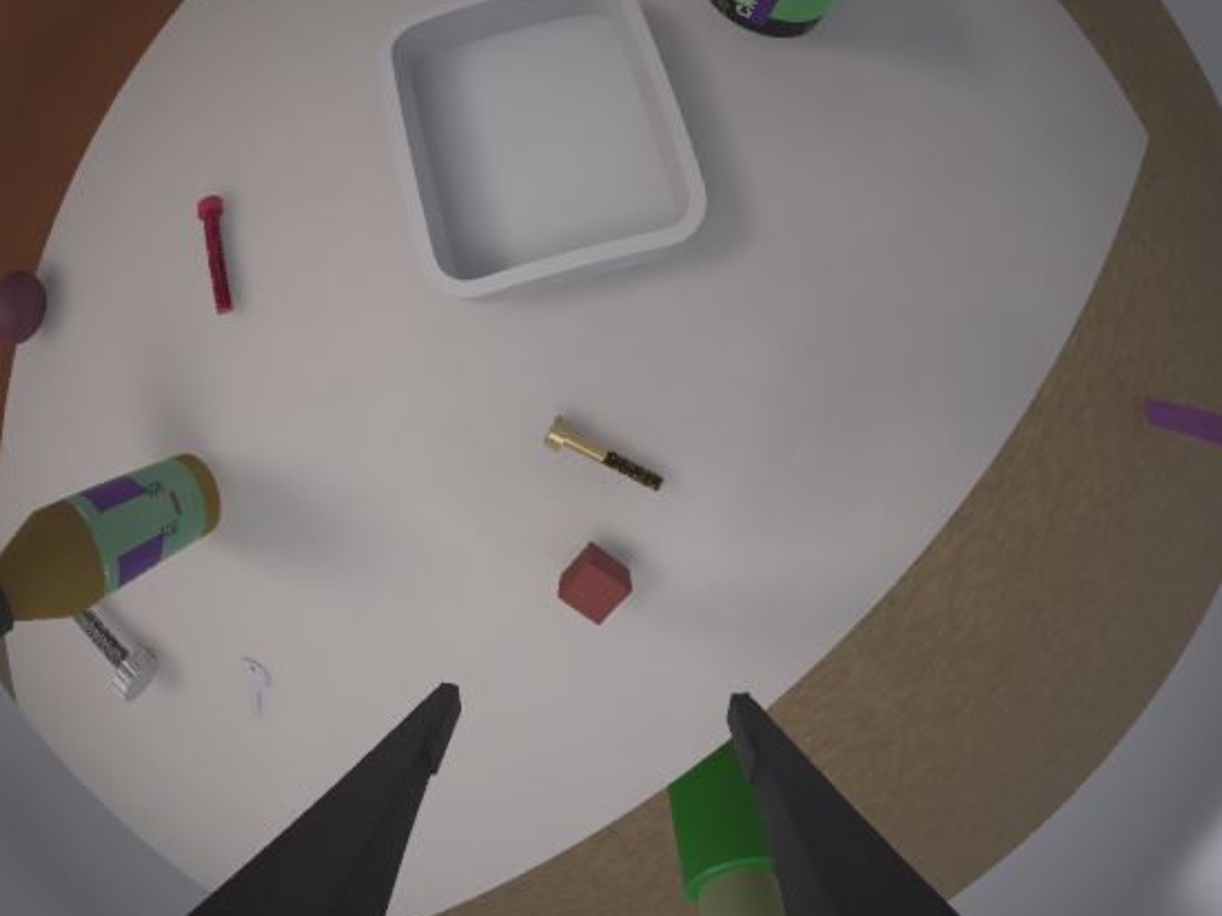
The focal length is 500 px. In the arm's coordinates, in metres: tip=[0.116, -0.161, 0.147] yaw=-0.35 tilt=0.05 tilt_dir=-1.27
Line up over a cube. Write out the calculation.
Cube: at (595, 584)
Spot straight below the gripper: (593, 606)
Error right in the image ≈ 0.001 m
Error up in the image ≈ 0.012 m
Image right, in the arm's axes = (cos(yaw), sin(yaw)) = (cos(-0.35), sin(-0.35)) = (0.939, -0.343)
Image up, in the arm's axes = (-sin(yaw), cos(yaw)) = (0.343, 0.939)
Move = error right × image right + error up × image up = 0.001 × (0.939, -0.343) + 0.012 × (0.343, 0.939) = (0.005, 0.011) m
Goal = tip + move = (0.116, -0.161) + (0.005, 0.011) = (0.121, -0.150) m
Distance to move = √(0.005² + 0.011²) = 0.012 m
Already lined up (within 0.02 m)? 0.012 < 0.02, so yes
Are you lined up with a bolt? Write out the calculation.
Bolt: at (599, 453)
Spot straight below the gripper: (593, 606)
Error right in the image ≈ 0.001 m
Error up in the image ≈ 0.070 m
Image right, in the arm's axes = (cos(yaw), sin(yaw)) = (cos(-0.35), sin(-0.35)) = (0.939, -0.343)
Image up, in the arm's axes = (-sin(yaw), cos(yaw)) = (0.343, 0.939)
Move = error right × image right + error up × image up = 0.001 × (0.939, -0.343) + 0.070 × (0.343, 0.939) = (0.025, 0.065) m
Goal = tip + move = (0.116, -0.161) + (0.025, 0.065) = (0.141, -0.096) m
Distance to move = √(0.025² + 0.065²) = 0.070 m
Lined up (within 0.02 m)? 0.070 ≥ 0.02, so no
